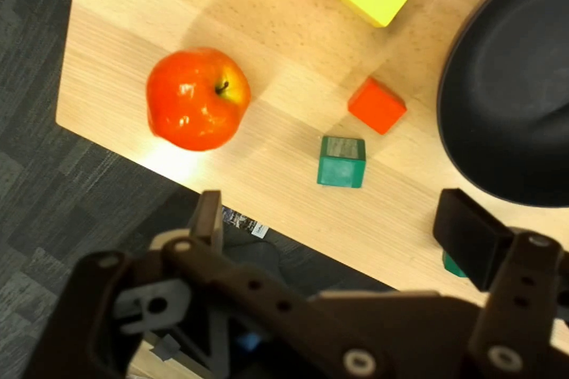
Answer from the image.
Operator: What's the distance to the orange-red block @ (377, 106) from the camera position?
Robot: It's 30.2 centimeters away.
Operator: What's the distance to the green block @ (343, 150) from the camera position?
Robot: It's 32.0 centimeters away.
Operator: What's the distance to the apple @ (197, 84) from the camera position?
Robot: It's 25.9 centimeters away.
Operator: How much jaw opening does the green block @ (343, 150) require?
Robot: Approximately 3.6 centimeters.
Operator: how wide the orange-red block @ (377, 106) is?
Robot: About 4.0 centimeters, judging by the image.
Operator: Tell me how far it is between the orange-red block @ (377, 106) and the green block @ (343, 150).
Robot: Best guess: 4.3 centimeters.
